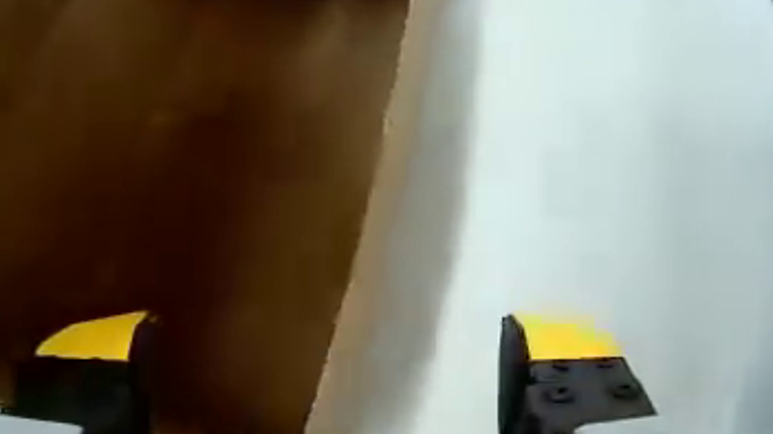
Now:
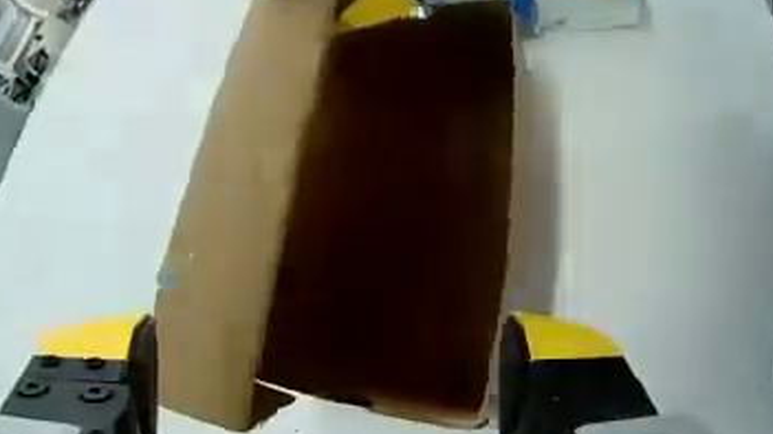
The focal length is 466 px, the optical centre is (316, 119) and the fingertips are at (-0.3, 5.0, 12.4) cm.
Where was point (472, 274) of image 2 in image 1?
[299, 258]
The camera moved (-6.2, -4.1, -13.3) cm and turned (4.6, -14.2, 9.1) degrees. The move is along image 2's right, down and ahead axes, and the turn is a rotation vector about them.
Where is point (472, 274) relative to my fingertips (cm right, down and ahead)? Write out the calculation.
Match in image 1: (299, 258)
Lens distortion: too large to triangulate
Estimated depth: about 31.7 cm
Right of the camera: about 11.5 cm
Down from the camera: about 11.4 cm
From the fingertips = (right, down, depth) - fingertips = (11.5, 11.4, 31.7) - (-0.3, 5.0, 12.4) = (11.8, 6.4, 19.3) cm
If I closed now, would that point be between the fingertips? no
